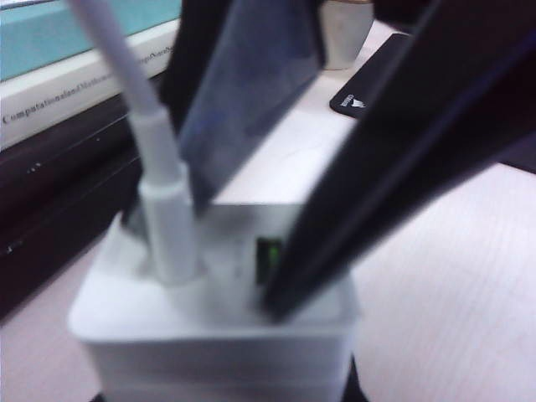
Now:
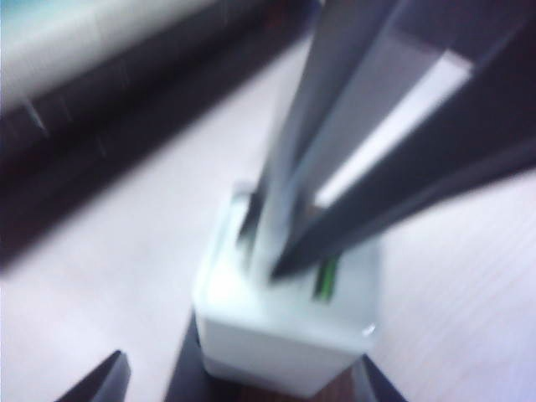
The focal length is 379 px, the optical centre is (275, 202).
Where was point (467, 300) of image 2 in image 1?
[444, 340]
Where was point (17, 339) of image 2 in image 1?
out of view
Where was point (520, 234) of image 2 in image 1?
[470, 259]
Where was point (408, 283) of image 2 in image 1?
[380, 336]
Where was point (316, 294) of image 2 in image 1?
moved
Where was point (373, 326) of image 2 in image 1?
moved
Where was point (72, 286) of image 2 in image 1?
out of view
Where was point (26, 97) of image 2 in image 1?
out of view
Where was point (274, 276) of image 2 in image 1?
moved
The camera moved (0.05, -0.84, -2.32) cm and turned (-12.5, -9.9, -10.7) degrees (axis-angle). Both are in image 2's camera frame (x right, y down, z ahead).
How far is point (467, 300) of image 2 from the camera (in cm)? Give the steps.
Same point in image 1: (444, 340)
Lens distortion: small
With the camera's turn undone = (444, 340) rotated by (12.5, 9.9, 10.7) degrees = (492, 295)
Disparity in x = 492 - 467 = 25 px
Pixels from centre = 492 - 275 = 217 px
Depth = (focal length · move right - pixels from centre · move ahead) / disparity = (379 · 0.05 - 217 · (-2.32)) / 25 = (18.95 - (-503.44)) / 25 = 522.39 / 25 = 20.9 cm
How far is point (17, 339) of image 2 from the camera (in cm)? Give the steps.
Same point in image 1: out of view, so can't triangulate
Estimated depth ≈ 16.7 cm
